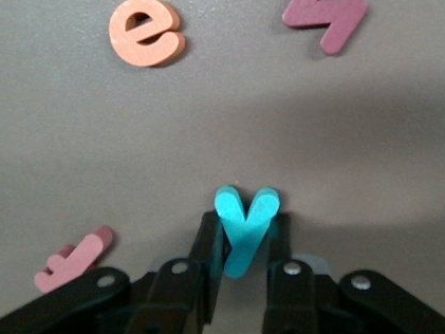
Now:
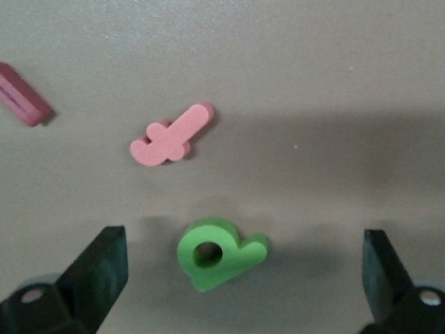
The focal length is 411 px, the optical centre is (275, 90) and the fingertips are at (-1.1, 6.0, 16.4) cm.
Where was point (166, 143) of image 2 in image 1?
[66, 273]
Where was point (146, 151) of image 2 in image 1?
[49, 282]
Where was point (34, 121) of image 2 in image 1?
out of view
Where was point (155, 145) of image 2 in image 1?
[57, 275]
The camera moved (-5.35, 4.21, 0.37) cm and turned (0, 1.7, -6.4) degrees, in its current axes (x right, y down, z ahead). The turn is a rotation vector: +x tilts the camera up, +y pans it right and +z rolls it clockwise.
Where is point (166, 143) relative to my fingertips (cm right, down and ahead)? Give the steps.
In image 1: (66, 273)
Lens distortion: small
Corrected for the turn = (66, 273) rotated by (0, -1.7, 6.4) degrees = (31, 250)
Disparity in x = 31 - 166 = -135 px
Pixels from centre = 31 - 275 = -244 px
Depth = (focal length * move right - pixels from centre * move ahead) / disparity = (411 * (-5.35) - (-244) * 0.37) / (-135) = (-2198.85 - (-90.28)) / (-135) = -2108.57 / (-135) = 15.6 cm
Right of the camera = (x - centre x) * depth / focal length = (166 - 275) * 15.6 / 411 = -4.1 cm
Down from the camera = (y - centre y) * depth / focal length = (143 - 90) * 15.6 / 411 = 2.0 cm
Offset = (right, down, depth) - fingertips = (-4.1, 2.0, 15.6) - (-1.1, 6.0, 16.4) = (-3.0, -4.0, -0.8) cm
Is that point where the fingertips would close? no
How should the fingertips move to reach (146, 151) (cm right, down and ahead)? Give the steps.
In image 1: (49, 282)
Lens distortion: small
Corrected for the turn = (49, 282) rotated by (0, -1.7, 6.4) degrees = (12, 258)
Disparity in x = 12 - 146 = -134 px
Pixels from centre = 12 - 275 = -263 px
Depth = (focal length * move right - pixels from centre * move ahead) / disparity = (411 * (-5.35) - (-263) * 0.37) / (-134) = (-2198.85 - (-97.31)) / (-134) = -2101.54 / (-134) = 15.7 cm
Right of the camera = (x - centre x) * depth / focal length = (146 - 275) * 15.7 / 411 = -4.9 cm
Down from the camera = (y - centre y) * depth / focal length = (151 - 90) * 15.7 / 411 = 2.3 cm
Offset = (right, down, depth) - fingertips = (-4.9, 2.3, 15.7) - (-1.1, 6.0, 16.4) = (-3.8, -3.7, -0.7) cm
Is that point where the fingertips would close? no
